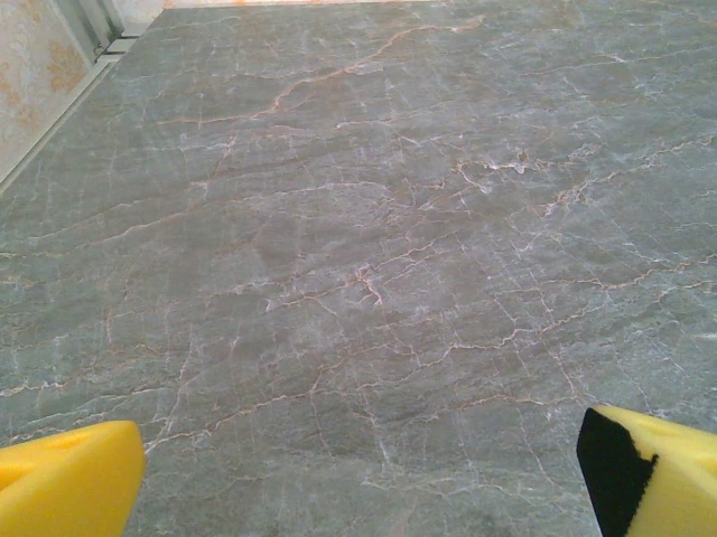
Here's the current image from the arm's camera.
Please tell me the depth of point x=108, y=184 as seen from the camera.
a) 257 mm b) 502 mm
a

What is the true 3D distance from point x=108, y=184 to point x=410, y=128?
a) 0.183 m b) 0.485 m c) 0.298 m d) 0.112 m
a

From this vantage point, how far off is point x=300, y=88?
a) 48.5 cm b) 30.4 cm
b

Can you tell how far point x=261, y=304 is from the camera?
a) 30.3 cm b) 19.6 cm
b

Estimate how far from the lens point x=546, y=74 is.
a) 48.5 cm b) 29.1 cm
b

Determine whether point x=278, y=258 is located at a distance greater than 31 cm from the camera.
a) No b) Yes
a

